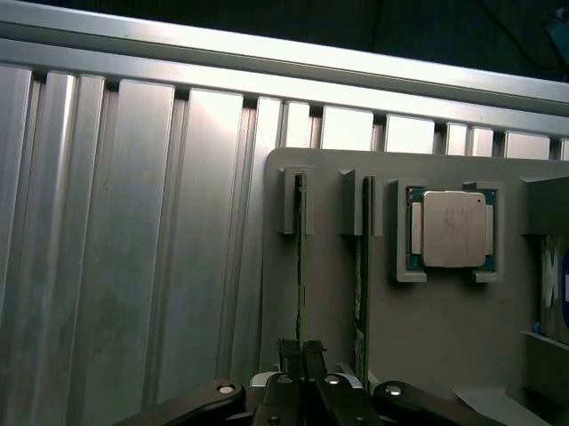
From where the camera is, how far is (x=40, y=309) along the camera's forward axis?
0.19 metres

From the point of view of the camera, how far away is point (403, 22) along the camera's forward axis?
3.648ft

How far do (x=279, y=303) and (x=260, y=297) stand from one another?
0.01 meters

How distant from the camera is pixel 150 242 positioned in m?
0.20

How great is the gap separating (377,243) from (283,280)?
5.9cm

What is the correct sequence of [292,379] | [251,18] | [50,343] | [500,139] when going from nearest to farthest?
[292,379], [50,343], [500,139], [251,18]

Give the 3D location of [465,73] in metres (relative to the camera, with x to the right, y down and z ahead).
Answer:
(0.116, -0.092, 0.222)

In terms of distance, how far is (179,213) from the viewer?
0.662ft

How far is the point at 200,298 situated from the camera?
201 mm

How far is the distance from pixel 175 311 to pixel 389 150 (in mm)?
159

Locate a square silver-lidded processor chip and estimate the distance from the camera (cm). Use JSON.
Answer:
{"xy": [452, 228], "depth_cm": 19.4}

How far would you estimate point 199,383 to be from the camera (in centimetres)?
19.9

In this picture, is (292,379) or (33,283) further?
(33,283)

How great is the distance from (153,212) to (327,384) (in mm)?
140

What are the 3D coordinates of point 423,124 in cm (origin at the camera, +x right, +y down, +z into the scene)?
(8.7, -5.8, 21.8)

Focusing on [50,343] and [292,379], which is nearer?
[292,379]

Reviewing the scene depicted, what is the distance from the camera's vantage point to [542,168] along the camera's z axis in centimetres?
21.9

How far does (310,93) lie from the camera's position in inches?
8.32
